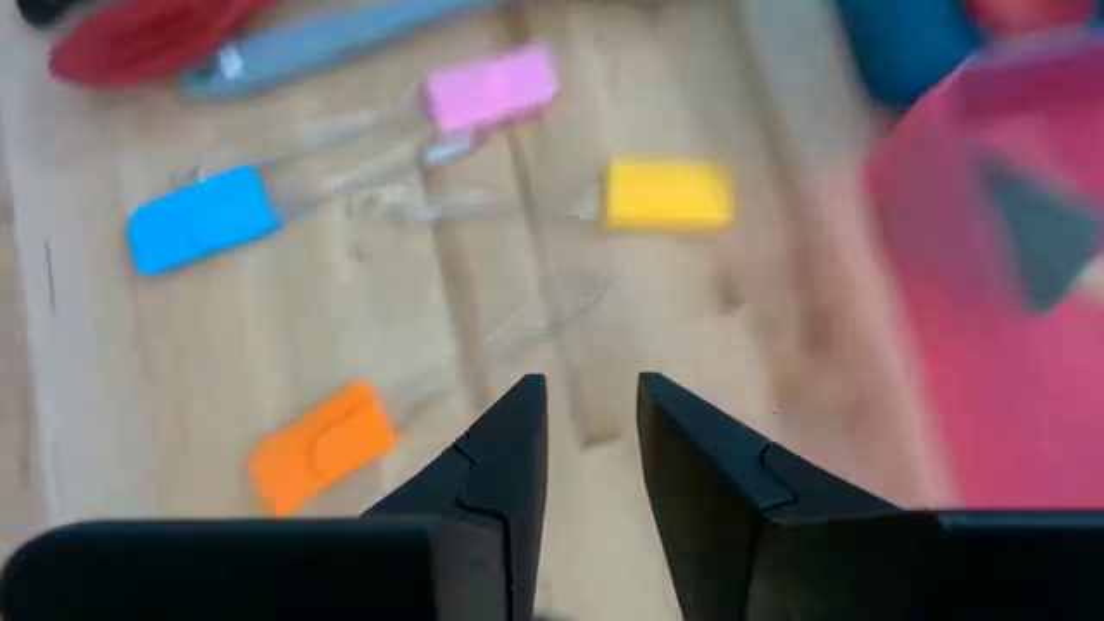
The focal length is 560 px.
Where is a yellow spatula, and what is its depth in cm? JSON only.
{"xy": [668, 194], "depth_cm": 25.9}
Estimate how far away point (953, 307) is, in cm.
23.3
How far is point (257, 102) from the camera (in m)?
0.26
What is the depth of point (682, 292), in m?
0.26
